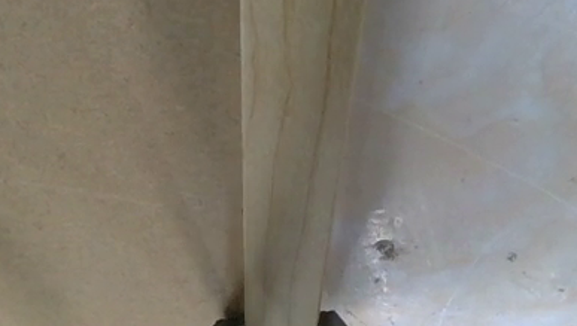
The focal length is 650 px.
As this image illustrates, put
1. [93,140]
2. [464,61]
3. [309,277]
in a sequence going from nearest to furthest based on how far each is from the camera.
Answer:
[464,61] → [93,140] → [309,277]

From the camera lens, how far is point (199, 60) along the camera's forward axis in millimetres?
106

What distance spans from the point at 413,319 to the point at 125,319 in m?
0.073

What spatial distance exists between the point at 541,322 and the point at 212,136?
0.288ft

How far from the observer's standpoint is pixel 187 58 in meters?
0.106

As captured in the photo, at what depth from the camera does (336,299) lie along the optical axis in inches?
5.85

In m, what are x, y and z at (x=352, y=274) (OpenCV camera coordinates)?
(0.014, 0.025, 0.141)

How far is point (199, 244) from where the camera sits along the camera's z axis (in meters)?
0.139

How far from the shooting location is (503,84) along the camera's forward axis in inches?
4.01

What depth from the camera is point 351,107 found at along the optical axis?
0.358ft

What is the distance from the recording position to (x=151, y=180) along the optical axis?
0.417 ft

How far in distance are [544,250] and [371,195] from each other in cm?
3.8

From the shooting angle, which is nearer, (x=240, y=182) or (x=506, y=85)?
(x=506, y=85)

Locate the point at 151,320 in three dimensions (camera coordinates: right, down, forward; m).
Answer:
(-0.035, 0.040, 0.162)

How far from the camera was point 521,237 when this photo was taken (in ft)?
0.413

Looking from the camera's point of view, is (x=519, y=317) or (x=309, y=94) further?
(x=519, y=317)

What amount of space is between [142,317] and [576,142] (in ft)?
0.360

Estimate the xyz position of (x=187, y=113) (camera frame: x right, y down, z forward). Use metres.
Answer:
(-0.018, -0.008, 0.114)

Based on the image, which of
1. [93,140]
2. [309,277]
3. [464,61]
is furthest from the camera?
[309,277]

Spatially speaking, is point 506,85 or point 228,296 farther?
point 228,296

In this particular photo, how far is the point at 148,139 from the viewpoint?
0.120 metres
